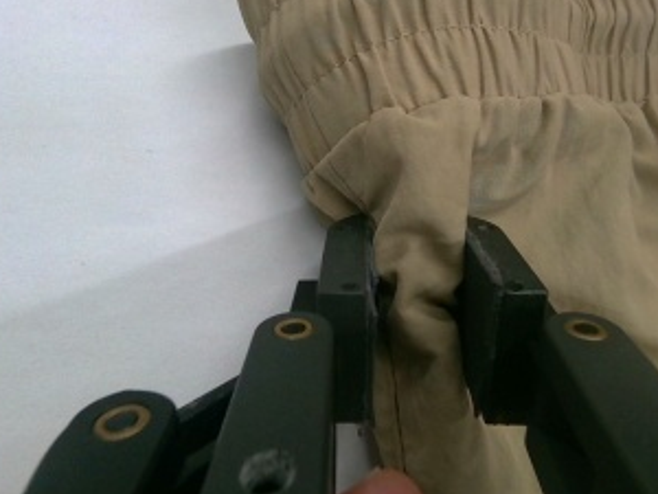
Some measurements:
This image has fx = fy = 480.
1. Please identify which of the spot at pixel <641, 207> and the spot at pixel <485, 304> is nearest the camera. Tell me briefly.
The spot at pixel <485, 304> is in front.
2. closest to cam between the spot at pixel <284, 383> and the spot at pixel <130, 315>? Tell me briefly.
That's the spot at pixel <284, 383>.
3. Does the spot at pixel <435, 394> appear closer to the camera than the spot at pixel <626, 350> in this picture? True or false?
False
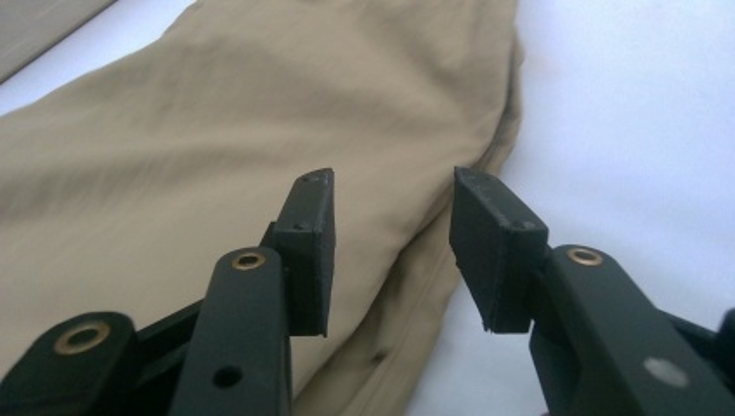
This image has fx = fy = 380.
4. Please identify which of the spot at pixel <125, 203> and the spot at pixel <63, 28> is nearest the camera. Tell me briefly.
The spot at pixel <125, 203> is in front.
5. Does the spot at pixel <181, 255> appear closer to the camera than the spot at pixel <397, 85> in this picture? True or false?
True
